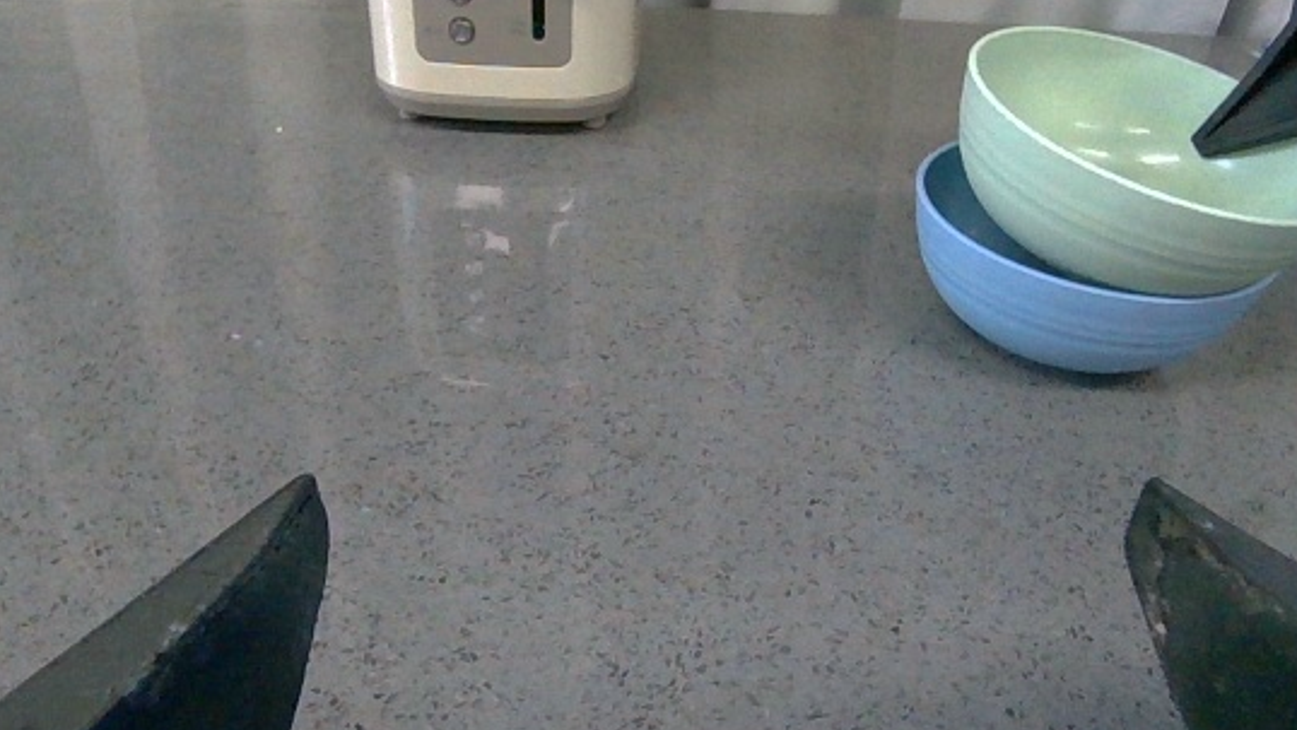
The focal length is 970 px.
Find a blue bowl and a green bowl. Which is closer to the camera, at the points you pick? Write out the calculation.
Blue bowl: at (1059, 321), depth ≈ 34.4 cm
Green bowl: at (1088, 169), depth ≈ 31.0 cm
Depths: 31.0 < 34.4
Closer to the camera: green bowl
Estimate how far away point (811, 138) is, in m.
0.57
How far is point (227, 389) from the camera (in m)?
0.35
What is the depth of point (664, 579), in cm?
28.4
